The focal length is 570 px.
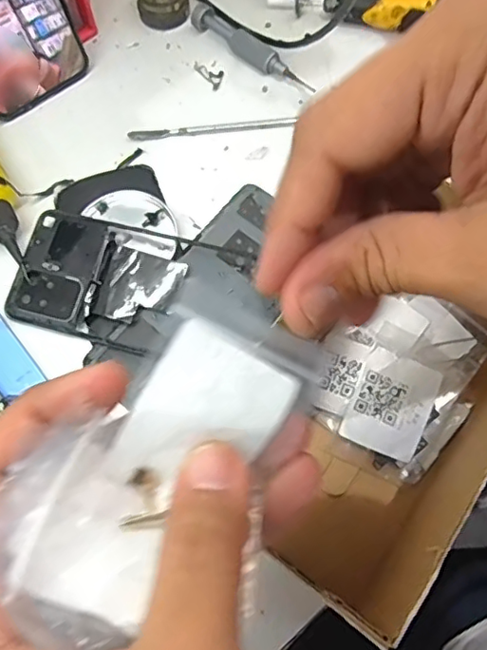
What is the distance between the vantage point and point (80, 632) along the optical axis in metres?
0.14

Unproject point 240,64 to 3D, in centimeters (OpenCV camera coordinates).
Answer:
(-0.2, -18.9, 40.8)

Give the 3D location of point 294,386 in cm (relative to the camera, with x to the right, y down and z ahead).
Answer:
(1.6, 1.9, 17.4)

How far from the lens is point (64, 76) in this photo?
15.68 inches

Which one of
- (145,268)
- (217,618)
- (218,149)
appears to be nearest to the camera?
(217,618)

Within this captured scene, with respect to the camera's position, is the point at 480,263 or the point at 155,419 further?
the point at 155,419

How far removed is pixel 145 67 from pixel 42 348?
22.2 centimetres

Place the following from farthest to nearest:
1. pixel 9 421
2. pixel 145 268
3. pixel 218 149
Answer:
1. pixel 218 149
2. pixel 145 268
3. pixel 9 421

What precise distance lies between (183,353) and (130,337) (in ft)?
0.57

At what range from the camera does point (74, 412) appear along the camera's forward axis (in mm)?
155

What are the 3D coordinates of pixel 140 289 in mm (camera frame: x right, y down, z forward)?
(-60, -21, 334)

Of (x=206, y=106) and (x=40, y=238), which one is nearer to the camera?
(x=40, y=238)

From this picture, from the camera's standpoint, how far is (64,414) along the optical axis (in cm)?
15.4

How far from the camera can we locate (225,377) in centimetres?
17.0

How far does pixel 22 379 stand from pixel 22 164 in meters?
0.15

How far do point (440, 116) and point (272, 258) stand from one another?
5.6 cm

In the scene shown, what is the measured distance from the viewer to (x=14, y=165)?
37.9cm

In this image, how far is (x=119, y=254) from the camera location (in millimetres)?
339

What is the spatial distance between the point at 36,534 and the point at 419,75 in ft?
0.47

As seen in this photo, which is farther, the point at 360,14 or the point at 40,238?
the point at 360,14

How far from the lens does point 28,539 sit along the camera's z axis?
0.464 feet

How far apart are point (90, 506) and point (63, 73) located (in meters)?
0.34

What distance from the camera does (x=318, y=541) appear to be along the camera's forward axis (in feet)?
0.94
